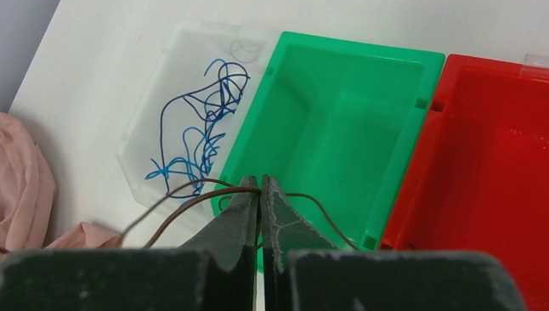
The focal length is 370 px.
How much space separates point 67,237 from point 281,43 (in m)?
0.323

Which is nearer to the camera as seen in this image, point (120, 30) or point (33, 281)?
point (33, 281)

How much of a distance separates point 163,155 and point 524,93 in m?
0.294

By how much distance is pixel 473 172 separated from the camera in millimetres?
268

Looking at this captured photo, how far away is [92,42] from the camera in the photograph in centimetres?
53.4

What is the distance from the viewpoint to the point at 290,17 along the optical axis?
15.11 inches

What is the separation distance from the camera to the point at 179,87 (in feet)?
1.157

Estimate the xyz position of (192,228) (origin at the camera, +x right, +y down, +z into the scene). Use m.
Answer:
(-0.080, 0.071, 0.359)

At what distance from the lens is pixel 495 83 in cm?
21.4

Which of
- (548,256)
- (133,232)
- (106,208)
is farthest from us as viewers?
(106,208)

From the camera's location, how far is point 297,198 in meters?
0.320

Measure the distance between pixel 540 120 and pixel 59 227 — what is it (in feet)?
1.641

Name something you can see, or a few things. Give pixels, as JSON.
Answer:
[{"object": "clear bin", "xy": [138, 149]}]

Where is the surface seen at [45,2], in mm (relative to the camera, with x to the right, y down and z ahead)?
(-412, -274, 632)

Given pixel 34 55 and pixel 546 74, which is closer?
pixel 546 74

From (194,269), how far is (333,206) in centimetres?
27.8

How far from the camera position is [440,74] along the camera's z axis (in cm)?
22.3

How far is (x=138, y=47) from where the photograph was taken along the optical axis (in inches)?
19.01
